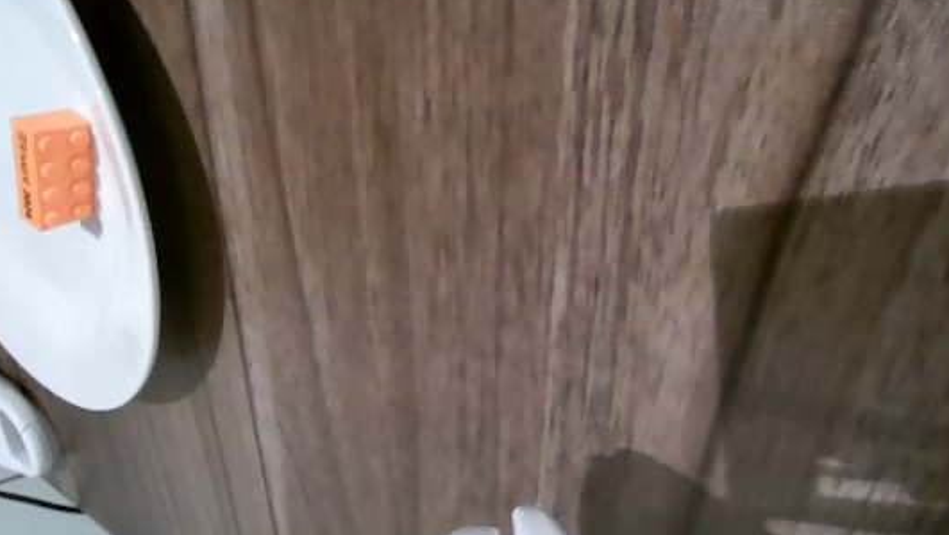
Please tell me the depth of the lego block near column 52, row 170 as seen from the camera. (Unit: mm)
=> ~192 millimetres
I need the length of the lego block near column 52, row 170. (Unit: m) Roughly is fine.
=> ~0.04 metres
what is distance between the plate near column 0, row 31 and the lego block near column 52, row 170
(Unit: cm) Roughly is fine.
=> ~7 centimetres
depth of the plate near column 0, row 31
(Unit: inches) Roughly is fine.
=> ~9 inches
